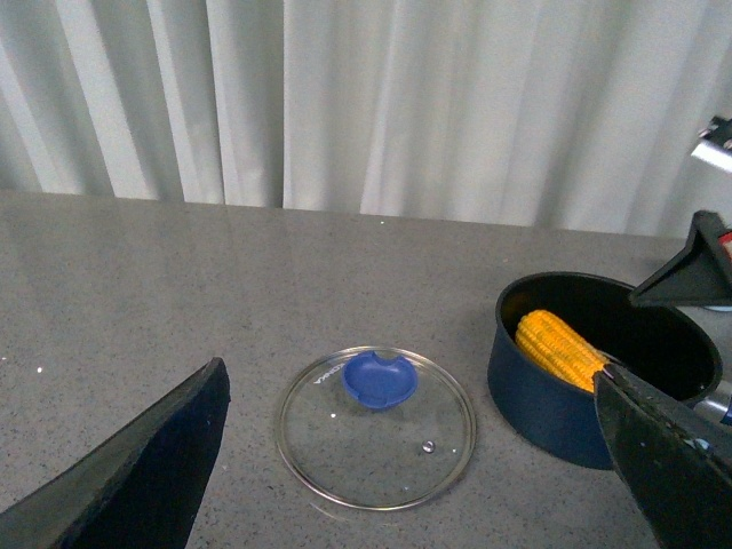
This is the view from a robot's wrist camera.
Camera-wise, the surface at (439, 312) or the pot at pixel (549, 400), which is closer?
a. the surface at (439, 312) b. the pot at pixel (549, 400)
b
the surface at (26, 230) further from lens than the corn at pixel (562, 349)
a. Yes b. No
a
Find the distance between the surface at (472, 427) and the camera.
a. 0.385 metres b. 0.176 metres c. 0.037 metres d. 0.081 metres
a
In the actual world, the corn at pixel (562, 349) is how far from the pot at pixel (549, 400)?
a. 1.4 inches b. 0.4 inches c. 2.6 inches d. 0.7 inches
c
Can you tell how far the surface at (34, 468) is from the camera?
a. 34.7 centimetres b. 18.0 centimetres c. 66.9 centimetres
a
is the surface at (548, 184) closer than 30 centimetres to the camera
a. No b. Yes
a
